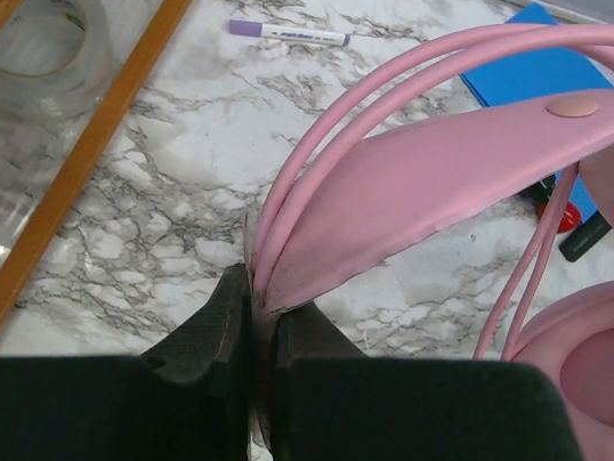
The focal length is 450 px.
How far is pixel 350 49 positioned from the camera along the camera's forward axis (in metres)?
0.466

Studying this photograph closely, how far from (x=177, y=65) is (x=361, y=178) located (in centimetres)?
35.2

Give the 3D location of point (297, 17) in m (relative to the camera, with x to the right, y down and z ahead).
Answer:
(-0.010, -0.219, 0.453)

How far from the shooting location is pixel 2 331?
34.2 centimetres

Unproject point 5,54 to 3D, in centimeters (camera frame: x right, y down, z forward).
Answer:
(-24.2, -14.1, 34.2)

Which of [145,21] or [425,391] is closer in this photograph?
[425,391]

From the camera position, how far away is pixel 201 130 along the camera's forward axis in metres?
0.408

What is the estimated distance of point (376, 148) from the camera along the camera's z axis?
12.3 centimetres

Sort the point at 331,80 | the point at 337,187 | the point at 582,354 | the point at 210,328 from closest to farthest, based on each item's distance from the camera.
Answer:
the point at 210,328 < the point at 337,187 < the point at 582,354 < the point at 331,80

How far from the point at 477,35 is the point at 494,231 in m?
0.405

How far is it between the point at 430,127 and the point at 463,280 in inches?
14.79

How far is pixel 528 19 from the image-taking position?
535 mm

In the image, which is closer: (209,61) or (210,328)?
(210,328)

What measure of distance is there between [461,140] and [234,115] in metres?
0.334

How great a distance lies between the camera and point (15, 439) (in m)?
0.029

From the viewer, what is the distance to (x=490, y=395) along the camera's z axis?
32mm

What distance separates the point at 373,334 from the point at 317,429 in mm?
414

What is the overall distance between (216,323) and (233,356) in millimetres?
17

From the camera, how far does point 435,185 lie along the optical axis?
107 millimetres

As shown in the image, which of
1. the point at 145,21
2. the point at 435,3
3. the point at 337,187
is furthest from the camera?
the point at 435,3

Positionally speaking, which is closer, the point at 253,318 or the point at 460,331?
the point at 253,318

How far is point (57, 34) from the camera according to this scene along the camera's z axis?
366mm

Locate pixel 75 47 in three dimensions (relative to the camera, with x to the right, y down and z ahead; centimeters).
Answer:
(-20.2, -16.0, 37.6)
